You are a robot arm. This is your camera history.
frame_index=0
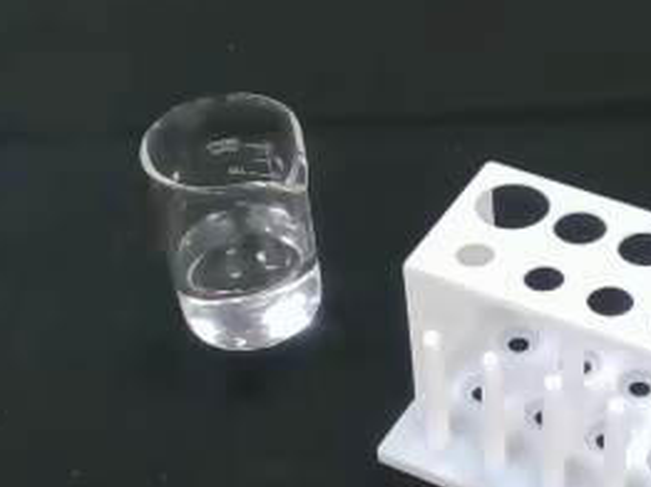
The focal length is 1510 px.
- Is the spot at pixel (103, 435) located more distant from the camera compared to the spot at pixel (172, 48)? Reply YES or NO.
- NO.
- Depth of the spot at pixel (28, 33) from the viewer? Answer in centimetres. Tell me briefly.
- The spot at pixel (28, 33) sits about 90.3 centimetres away.
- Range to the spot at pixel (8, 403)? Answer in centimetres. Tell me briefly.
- Roughly 68.9 centimetres from the viewpoint.
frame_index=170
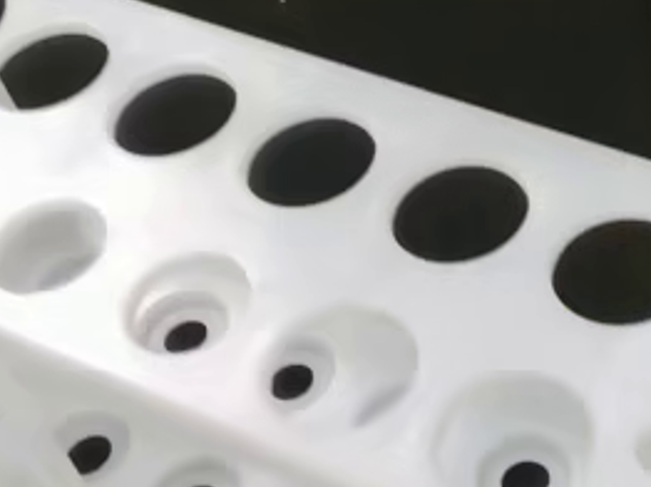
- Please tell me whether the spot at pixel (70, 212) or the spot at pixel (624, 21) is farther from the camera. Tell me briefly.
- The spot at pixel (624, 21), I'd say.
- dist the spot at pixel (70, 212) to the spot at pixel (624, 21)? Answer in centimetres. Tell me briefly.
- They're about 18.0 centimetres apart.
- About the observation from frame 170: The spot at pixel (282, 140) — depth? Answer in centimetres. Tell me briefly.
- 25.6 centimetres from the camera.
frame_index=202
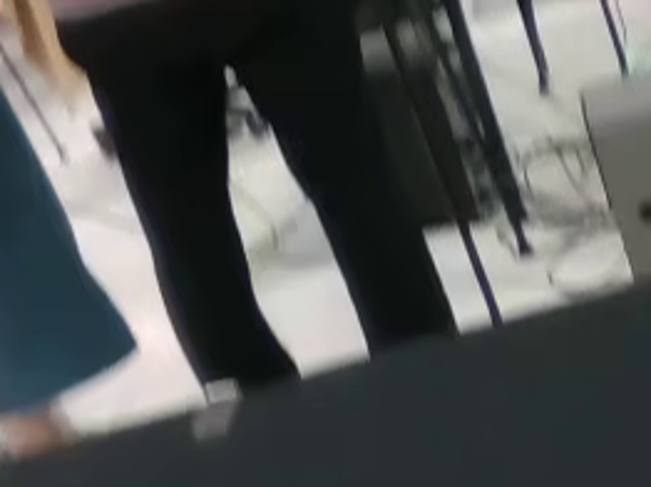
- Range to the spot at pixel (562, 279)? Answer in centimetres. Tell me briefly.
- Roughly 273.2 centimetres from the viewpoint.
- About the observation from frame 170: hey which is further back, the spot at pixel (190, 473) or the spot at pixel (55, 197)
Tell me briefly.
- It would be the spot at pixel (190, 473).
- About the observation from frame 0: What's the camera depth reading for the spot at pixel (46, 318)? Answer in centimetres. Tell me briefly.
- I'd estimate 72.4 centimetres.
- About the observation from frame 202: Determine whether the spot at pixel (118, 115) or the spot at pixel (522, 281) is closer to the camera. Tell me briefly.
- That's the spot at pixel (118, 115).
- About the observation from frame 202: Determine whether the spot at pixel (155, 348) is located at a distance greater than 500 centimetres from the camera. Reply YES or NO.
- NO.
